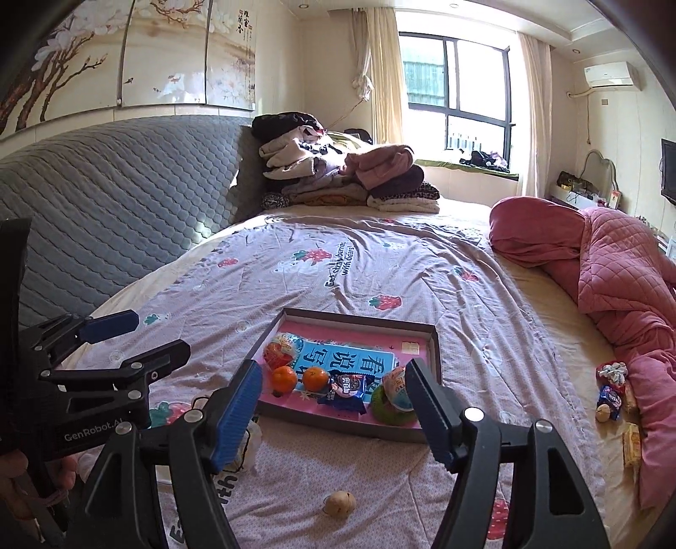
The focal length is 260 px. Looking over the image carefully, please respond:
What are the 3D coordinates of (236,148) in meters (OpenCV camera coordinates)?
(-0.540, -0.806, 1.177)

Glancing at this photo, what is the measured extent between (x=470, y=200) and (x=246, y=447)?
3.073m

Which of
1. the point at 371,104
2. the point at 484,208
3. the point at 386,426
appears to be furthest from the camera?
the point at 371,104

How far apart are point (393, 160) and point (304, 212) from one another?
52.7cm

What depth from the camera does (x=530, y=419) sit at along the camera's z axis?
0.283m

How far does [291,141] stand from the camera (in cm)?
123.8

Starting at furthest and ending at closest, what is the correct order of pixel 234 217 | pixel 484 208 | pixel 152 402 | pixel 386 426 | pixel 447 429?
pixel 484 208 → pixel 234 217 → pixel 152 402 → pixel 386 426 → pixel 447 429

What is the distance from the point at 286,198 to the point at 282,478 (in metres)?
1.404

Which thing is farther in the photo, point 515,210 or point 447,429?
point 515,210

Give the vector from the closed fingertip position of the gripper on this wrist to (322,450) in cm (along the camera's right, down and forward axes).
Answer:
(-1.8, 16.2, 16.0)

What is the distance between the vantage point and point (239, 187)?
1.218 metres

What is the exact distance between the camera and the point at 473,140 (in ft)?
8.694

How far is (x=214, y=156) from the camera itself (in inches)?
40.26

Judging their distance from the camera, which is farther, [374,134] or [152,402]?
[374,134]

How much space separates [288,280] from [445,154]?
113.56 inches

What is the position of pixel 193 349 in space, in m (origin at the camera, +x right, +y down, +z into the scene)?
(-0.275, 0.105, 0.441)

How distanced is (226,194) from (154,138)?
0.495m

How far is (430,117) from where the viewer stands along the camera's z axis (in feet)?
8.652

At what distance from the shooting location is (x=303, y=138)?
1.297m

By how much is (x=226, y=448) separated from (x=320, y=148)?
161.4 cm

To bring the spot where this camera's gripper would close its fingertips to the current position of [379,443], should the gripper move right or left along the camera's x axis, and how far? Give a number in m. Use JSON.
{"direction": "right", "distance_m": 0.056}

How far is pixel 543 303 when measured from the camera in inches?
21.58

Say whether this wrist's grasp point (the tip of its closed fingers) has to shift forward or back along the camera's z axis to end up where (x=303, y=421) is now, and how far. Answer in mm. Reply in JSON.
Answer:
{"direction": "forward", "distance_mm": 190}

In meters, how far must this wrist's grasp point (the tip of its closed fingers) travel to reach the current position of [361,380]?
0.248

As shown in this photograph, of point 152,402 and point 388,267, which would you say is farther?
point 388,267

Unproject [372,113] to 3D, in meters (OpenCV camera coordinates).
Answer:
(0.385, -1.916, 2.228)

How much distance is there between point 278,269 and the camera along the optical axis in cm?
71.5
